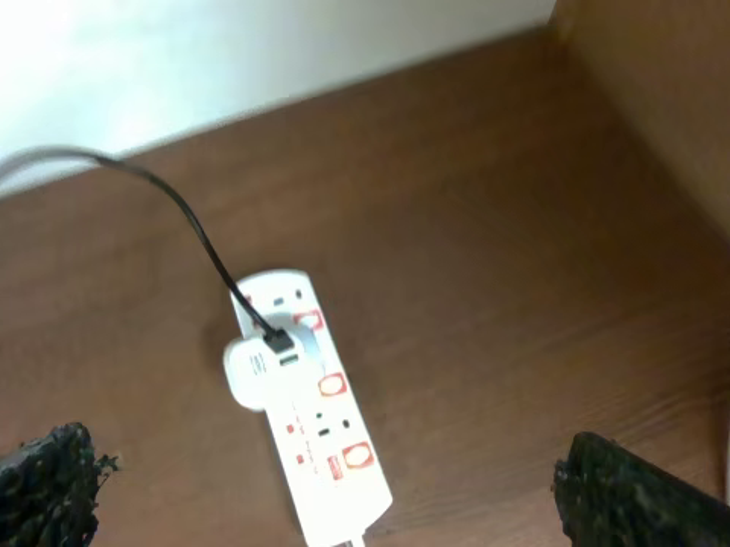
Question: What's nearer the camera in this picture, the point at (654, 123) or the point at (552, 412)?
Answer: point at (552, 412)

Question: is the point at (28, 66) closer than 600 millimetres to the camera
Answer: yes

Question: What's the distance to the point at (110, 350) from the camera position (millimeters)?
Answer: 403

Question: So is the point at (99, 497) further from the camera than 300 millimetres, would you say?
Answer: yes

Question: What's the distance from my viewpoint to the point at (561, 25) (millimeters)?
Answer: 565

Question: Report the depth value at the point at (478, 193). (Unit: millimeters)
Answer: 478

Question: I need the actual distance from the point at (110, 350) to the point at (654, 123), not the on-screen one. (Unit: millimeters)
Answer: 551

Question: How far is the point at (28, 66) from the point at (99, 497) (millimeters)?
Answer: 338

